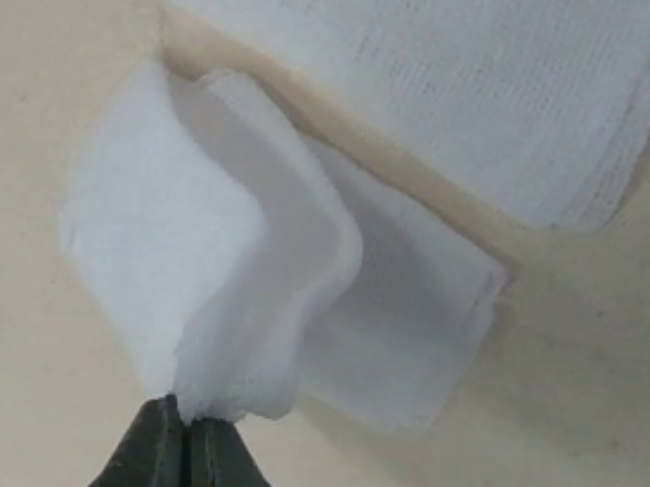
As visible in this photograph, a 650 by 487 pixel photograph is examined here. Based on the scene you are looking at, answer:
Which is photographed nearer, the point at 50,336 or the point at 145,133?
the point at 145,133

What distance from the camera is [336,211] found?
5.67 inches

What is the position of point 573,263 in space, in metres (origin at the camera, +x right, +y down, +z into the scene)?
(0.035, 0.003, 0.138)

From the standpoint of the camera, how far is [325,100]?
14.1cm

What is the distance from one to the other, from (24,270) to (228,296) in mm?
81

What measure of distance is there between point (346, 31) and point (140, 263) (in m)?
0.050

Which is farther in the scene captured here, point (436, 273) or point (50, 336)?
point (50, 336)

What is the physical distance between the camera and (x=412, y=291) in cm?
15.2

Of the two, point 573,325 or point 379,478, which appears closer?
point 573,325

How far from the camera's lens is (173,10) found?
14.4 cm

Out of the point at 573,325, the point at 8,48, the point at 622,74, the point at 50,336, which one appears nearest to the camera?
the point at 622,74

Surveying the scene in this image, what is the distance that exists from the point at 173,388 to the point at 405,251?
42 mm

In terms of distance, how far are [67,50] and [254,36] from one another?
3.9 cm

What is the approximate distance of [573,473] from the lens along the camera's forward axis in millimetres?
159

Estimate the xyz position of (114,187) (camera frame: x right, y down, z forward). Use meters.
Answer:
(-0.036, -0.009, 0.156)

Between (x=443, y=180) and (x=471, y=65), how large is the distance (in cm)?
2.0

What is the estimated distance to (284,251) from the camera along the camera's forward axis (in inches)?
5.51

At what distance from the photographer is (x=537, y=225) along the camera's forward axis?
0.136 m

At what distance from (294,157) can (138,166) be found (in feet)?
0.087

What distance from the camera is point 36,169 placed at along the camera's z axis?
178 mm

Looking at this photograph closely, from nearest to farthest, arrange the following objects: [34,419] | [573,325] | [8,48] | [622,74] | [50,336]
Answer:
[622,74] → [573,325] → [8,48] → [50,336] → [34,419]

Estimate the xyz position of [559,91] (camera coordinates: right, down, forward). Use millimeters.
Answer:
(29, -19, 124)

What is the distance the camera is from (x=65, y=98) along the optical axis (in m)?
0.164
